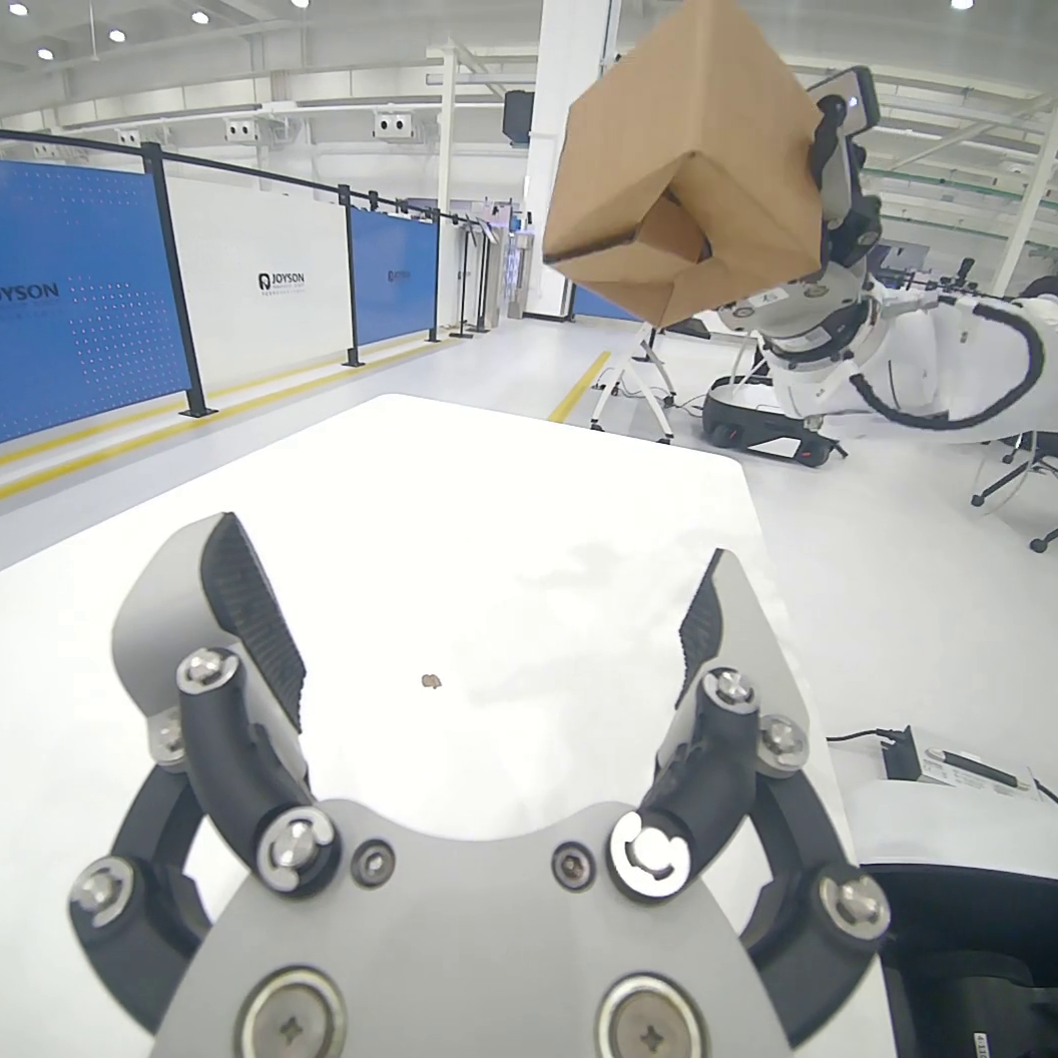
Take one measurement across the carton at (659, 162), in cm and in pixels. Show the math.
Real size ≈ 9.9 cm
Edge pixels: (559, 162), (808, 162)
Size in the image = 808 − 559 = 249 px
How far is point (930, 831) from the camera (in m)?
0.49
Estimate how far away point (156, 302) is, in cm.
211.5
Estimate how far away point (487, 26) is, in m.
4.29
